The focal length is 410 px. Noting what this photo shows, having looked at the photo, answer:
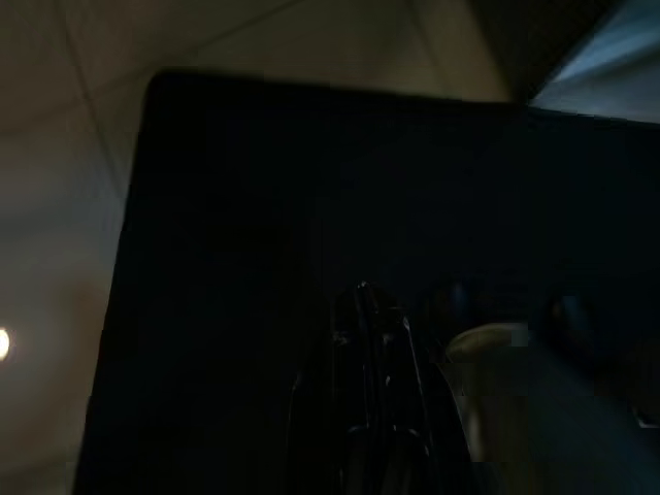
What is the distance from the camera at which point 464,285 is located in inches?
23.71

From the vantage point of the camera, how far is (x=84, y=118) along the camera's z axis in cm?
68.0

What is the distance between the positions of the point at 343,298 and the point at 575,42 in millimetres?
555

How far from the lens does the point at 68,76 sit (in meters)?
0.700

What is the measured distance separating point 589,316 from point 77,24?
0.970 m

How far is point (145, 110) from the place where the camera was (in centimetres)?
67.6

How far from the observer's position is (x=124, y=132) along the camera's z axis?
0.668 m

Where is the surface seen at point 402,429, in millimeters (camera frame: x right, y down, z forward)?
(12, 31, 70)

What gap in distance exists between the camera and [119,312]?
0.614 m

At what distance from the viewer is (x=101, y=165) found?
659mm

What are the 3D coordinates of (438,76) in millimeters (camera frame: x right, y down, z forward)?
(181, -286, 684)

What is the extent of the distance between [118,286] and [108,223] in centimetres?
10.2

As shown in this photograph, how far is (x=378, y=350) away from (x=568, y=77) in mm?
700

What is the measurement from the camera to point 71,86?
0.696 m

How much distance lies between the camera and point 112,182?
0.651 meters

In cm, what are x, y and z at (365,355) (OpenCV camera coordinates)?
(0.7, 2.1, 8.0)
